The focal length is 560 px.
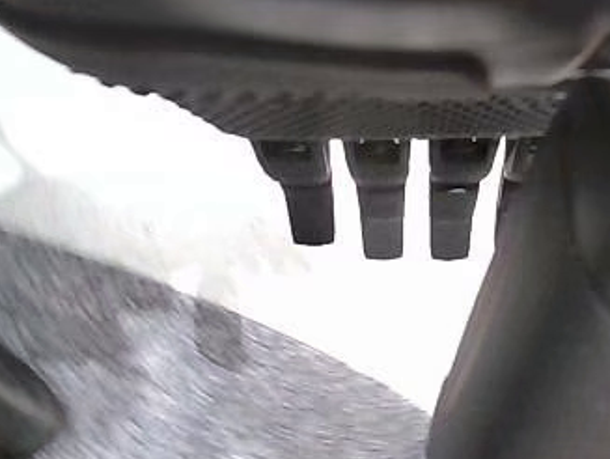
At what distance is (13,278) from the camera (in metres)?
0.480

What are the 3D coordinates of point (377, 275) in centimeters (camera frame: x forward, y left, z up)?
(58.6, -7.8, -4.8)

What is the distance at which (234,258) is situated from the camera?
1.761 ft

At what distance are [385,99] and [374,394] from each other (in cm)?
52.0

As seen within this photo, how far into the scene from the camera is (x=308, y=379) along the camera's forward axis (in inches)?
21.06

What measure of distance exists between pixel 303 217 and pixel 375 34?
115mm

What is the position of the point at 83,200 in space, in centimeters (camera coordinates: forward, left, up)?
(50.8, 17.8, 2.1)

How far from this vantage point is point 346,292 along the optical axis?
56.8 centimetres

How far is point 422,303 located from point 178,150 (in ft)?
0.943

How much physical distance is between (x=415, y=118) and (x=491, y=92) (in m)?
0.019

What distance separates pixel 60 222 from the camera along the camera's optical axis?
1.637 feet

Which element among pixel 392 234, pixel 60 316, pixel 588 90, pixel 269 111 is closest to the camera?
pixel 588 90

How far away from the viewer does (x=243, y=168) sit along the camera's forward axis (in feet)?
1.833

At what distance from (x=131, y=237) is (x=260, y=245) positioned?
10.9 cm

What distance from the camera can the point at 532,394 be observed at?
0.196ft

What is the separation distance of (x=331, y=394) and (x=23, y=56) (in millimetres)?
390

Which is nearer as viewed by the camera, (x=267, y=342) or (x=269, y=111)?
(x=269, y=111)

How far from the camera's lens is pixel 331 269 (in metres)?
0.568

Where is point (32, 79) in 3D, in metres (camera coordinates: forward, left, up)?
(0.520, 0.216, 0.119)

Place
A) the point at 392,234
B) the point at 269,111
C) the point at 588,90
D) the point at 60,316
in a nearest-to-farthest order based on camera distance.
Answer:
the point at 588,90 → the point at 269,111 → the point at 392,234 → the point at 60,316

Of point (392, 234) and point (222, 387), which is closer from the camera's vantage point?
point (392, 234)

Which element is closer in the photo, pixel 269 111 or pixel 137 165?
pixel 269 111

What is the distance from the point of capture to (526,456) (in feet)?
0.206
